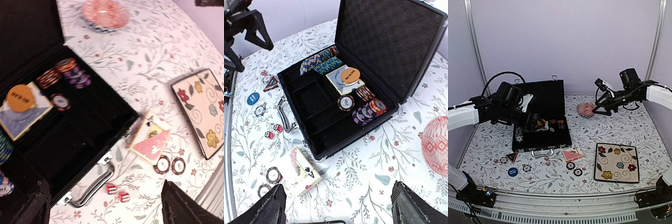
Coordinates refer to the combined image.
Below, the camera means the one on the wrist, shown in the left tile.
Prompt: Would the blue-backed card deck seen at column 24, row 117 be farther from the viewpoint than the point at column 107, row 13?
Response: No

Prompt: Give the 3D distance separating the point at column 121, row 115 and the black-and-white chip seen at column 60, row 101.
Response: I'd say 11.4 centimeters.

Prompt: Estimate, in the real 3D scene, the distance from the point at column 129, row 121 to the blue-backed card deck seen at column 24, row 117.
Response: It comes to 18.2 centimeters.

